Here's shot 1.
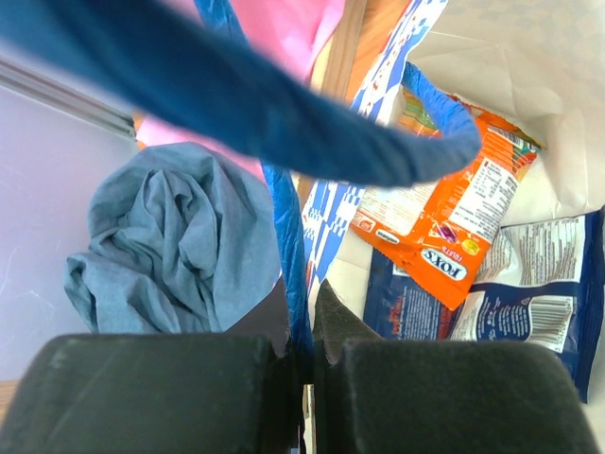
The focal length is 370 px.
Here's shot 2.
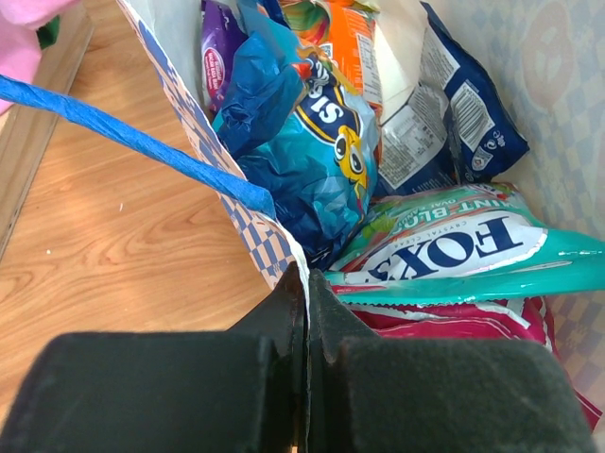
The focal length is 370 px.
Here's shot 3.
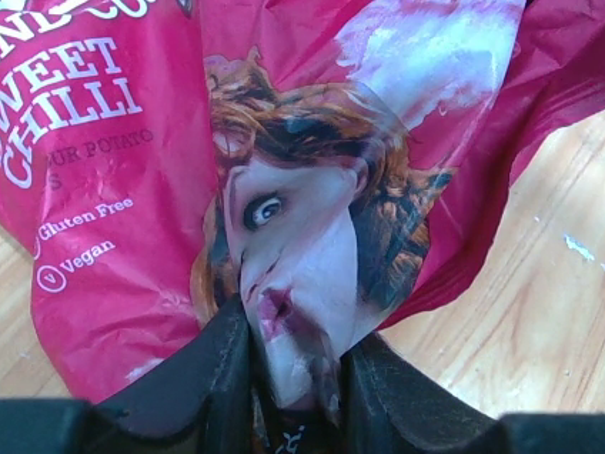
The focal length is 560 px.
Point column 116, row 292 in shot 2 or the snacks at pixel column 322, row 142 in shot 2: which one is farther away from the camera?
Looks like point column 116, row 292 in shot 2.
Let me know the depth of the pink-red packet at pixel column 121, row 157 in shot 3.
Roughly 15.6 cm.
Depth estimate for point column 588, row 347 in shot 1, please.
Looks like 23.9 cm.
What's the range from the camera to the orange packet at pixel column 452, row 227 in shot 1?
Maybe 31.8 cm.
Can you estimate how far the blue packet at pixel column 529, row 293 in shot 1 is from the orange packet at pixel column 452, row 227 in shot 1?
Approximately 7.8 cm.
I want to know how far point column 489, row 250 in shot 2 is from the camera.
Around 17.2 cm.
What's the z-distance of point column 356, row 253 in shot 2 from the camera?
Point column 356, row 253 in shot 2 sits about 22.1 cm away.
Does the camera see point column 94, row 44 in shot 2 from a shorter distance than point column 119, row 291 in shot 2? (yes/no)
no
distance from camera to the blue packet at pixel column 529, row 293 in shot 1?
Somewhere near 28.0 cm.
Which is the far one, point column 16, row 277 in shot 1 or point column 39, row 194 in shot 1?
Looks like point column 39, row 194 in shot 1.
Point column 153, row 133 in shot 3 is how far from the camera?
I'd say 16.0 cm.
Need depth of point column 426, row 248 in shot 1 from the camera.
Point column 426, row 248 in shot 1 sits about 32.7 cm away.
